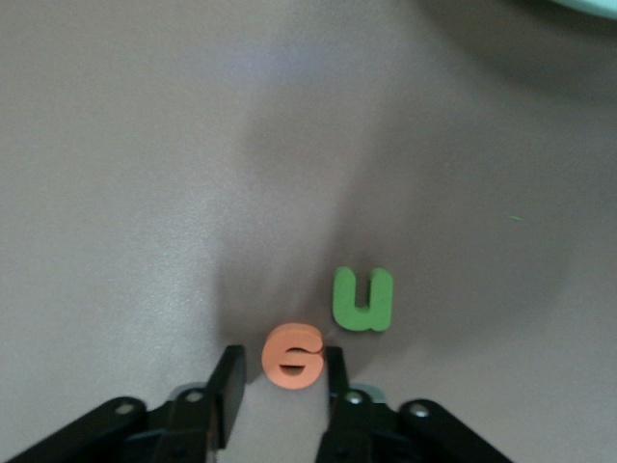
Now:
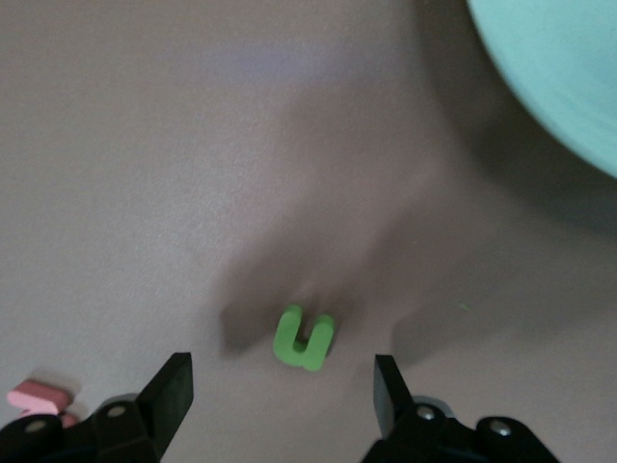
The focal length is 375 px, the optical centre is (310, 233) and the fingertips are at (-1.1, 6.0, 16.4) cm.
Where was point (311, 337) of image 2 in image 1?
[371, 295]
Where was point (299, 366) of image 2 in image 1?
[366, 328]
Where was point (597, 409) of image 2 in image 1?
out of view
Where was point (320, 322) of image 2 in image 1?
[376, 277]
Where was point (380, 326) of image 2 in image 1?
[437, 262]
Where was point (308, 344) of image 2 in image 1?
[370, 303]
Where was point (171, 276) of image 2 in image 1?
[207, 273]
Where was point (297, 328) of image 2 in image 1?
[354, 290]
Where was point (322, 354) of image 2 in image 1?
[388, 309]
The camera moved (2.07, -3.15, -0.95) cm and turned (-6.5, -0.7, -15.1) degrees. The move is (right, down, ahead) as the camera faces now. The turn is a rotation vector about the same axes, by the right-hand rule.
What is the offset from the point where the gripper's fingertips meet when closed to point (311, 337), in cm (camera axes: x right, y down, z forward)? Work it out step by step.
Same point in image 1: (371, 295)
Lens distortion: small
With the camera's turn undone = (371, 295) rotated by (6.5, 0.7, 15.1) degrees = (362, 267)
Shift in y = 267 − 337 = -70 px
Pixels from centre = 267 − 233 = 34 px
Depth = (focal length × move down − pixels from centre × move ahead) ÷ shift = (375 × (-3.15) − 34 × (-0.95)) ÷ (-70) = (-1181.25 − (-32.3)) ÷ (-70) = -1148.95 ÷ (-70) = 16.4 cm
Right of the camera = (x − centre x) × depth ÷ focal length = (311 − 310) × 16.4 ÷ 375 = 0.0 cm
Down from the camera = (y − centre y) × depth ÷ focal length = (337 − 233) × 16.4 ÷ 375 = 4.5 cm
From the fingertips = (right, down, depth) − fingertips = (0.0, 4.5, 16.4) − (-1.1, 6.0, 16.4) = (1.1, -1.5, 0.0) cm
Between the fingers? maybe
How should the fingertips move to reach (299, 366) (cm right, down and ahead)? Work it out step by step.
Same point in image 1: (366, 328)
Lens distortion: small
With the camera's turn undone = (366, 328) rotated by (6.5, 0.7, 15.1) degrees = (349, 296)
Shift in y = 296 − 366 = -70 px
Pixels from centre = 296 − 233 = 63 px
Depth = (focal length × move down − pixels from centre × move ahead) ÷ shift = (375 × (-3.15) − 63 × (-0.95)) ÷ (-70) = (-1181.25 − (-59.85)) ÷ (-70) = -1121.4 ÷ (-70) = 16.0 cm
Right of the camera = (x − centre x) × depth ÷ focal length = (299 − 310) × 16.0 ÷ 375 = -0.5 cm
Down from the camera = (y − centre y) × depth ÷ focal length = (366 − 233) × 16.0 ÷ 375 = 5.7 cm
From the fingertips = (right, down, depth) − fingertips = (-0.5, 5.7, 16.0) − (-1.1, 6.0, 16.4) = (0.6, -0.3, -0.4) cm
Between the fingers? yes
